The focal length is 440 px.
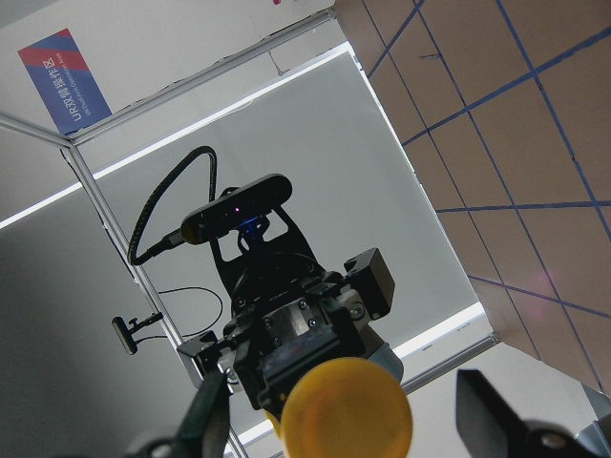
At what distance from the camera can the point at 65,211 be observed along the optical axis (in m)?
2.315

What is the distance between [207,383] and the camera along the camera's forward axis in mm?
143

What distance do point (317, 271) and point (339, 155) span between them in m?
2.213

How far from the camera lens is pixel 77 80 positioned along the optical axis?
92.31 inches

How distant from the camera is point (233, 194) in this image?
318 millimetres

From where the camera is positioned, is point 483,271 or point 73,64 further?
point 73,64

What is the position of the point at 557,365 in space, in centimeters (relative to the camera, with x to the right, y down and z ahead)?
(66.0, 36.2, 117.1)

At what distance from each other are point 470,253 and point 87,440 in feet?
7.237

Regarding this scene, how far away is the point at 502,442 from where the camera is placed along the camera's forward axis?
112 mm

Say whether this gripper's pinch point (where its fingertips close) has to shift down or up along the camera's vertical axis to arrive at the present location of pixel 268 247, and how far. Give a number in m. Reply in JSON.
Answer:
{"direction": "up", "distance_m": 0.044}

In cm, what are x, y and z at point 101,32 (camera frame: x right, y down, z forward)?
(-108.8, -103.9, 234.1)

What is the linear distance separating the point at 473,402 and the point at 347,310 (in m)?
0.071

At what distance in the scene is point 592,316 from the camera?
905 millimetres

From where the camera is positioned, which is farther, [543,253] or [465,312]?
[465,312]

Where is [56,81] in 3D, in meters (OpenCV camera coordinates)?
(-1.325, -0.780, 2.338)

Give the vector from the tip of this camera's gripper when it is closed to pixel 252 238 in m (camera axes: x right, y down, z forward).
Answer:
(-0.052, -0.051, 0.165)

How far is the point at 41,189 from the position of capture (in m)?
2.303

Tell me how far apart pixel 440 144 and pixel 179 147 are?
1.650 meters

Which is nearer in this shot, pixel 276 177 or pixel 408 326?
pixel 276 177

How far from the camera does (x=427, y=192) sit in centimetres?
142.6

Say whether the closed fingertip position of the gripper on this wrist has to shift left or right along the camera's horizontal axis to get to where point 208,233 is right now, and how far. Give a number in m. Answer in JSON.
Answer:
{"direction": "left", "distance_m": 0.082}

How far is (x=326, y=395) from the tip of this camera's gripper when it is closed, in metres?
0.043

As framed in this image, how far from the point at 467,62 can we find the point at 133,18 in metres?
2.082

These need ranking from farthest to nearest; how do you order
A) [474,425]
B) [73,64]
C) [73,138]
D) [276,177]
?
[73,64] > [73,138] > [276,177] > [474,425]

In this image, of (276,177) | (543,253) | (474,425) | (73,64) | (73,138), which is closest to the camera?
(474,425)

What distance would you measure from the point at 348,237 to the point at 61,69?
70.00 inches

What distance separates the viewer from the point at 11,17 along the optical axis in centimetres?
230.2
